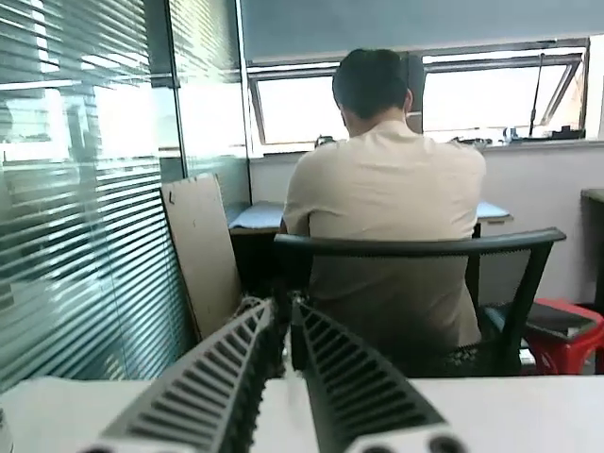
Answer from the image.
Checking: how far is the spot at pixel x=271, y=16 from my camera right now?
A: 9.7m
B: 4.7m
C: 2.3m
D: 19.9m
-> C
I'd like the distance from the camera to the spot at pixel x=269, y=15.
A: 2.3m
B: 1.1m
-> A
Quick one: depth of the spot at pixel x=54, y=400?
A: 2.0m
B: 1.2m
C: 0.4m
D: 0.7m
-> D
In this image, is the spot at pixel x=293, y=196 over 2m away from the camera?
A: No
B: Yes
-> A
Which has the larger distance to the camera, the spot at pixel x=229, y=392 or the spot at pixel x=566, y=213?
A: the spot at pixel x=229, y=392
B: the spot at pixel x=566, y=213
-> B
